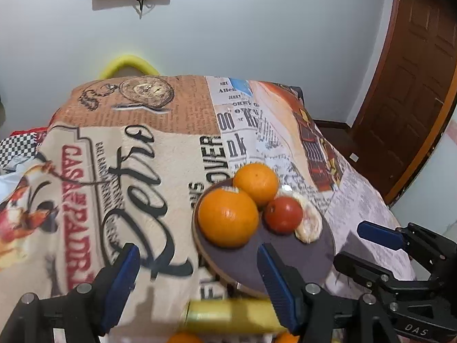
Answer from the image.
Q: Camera distance of the dark round plate (millimeters)?
A: Looks like 209 mm.
Q: Could a parallel gripper set to 150 mm close around the big orange near [228, 216]? Answer yes or no.
A: yes
